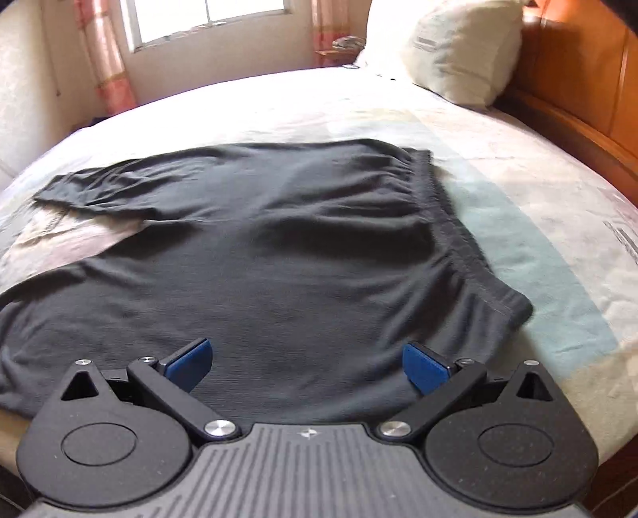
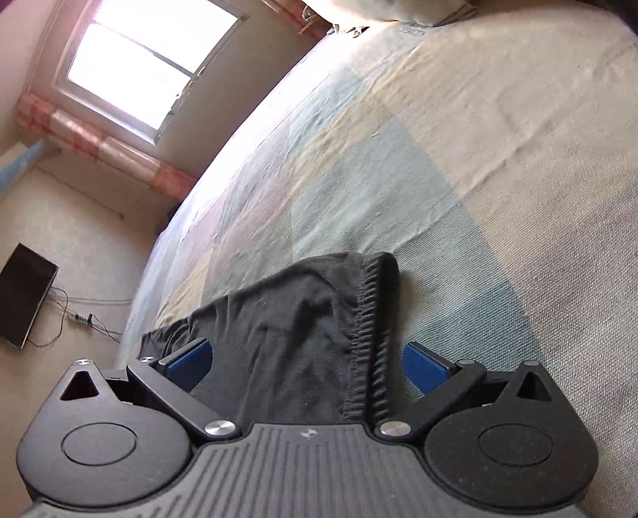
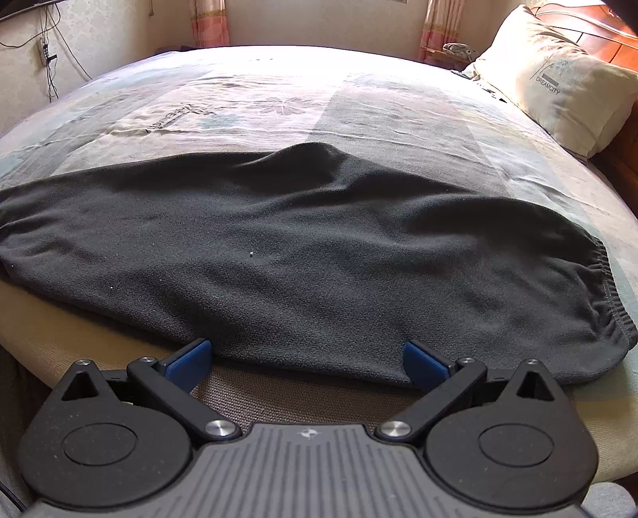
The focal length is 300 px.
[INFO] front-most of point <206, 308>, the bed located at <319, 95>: Point <206, 308>.
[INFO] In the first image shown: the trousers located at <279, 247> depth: 0.237 m.
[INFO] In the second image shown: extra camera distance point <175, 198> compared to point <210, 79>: 0.556 m.
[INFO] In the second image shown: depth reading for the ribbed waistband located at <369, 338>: 0.180 m.
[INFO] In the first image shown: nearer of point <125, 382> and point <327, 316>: Point <125, 382>.
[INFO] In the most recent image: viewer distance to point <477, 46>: 1.528 m.
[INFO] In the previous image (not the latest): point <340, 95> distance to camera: 0.437 m.
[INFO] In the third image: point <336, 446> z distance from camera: 0.053 m.
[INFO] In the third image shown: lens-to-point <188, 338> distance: 0.146 m.
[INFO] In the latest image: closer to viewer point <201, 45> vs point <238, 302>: Point <238, 302>.
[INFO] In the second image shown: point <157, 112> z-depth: 2.132 m.
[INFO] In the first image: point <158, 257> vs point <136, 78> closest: Point <158, 257>.
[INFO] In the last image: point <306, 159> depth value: 0.250 m.
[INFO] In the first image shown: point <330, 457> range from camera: 0.047 m.
